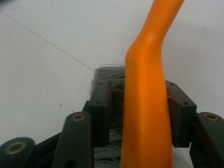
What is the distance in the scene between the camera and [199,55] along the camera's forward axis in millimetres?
133

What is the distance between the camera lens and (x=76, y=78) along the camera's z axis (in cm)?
16.3

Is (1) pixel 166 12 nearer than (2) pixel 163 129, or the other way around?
(2) pixel 163 129

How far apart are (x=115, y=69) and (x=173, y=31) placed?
0.07 metres

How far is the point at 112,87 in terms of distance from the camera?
0.10 m

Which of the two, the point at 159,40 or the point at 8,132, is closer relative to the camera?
the point at 159,40

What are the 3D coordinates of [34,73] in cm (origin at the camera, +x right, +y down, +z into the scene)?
(-8.9, -1.2, 18.1)

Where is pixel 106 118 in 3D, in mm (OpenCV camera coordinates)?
(-3, 16, 72)

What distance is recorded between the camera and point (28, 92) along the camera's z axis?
172mm

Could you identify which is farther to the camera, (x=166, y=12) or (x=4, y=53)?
(x=4, y=53)

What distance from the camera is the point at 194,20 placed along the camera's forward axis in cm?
15.0

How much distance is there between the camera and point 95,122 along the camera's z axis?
0.239ft

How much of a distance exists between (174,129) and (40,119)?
13.0 cm

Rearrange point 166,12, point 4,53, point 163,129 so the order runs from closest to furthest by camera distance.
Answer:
point 163,129 < point 166,12 < point 4,53

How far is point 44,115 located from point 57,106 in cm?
1.6

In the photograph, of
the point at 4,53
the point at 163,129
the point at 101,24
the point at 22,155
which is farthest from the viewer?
the point at 4,53

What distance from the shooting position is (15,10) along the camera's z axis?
252 millimetres

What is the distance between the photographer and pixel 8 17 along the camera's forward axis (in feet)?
0.82

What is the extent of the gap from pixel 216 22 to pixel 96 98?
5.67 inches

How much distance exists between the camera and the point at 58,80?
6.59 inches

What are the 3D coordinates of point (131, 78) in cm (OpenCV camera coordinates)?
(1.2, -0.3, 9.0)

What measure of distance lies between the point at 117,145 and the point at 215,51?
117 millimetres
